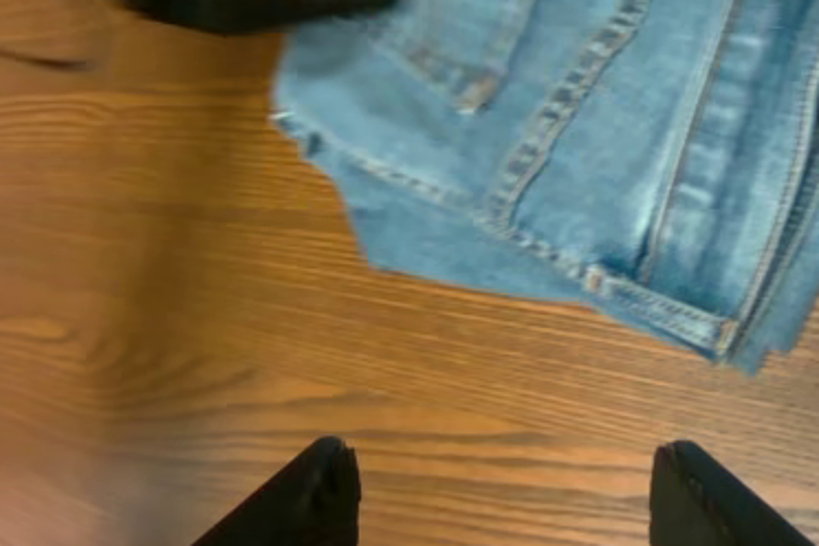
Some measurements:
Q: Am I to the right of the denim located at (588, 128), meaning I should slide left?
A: Nope.
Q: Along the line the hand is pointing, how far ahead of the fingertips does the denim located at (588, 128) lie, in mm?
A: Approx. 206 millimeters.
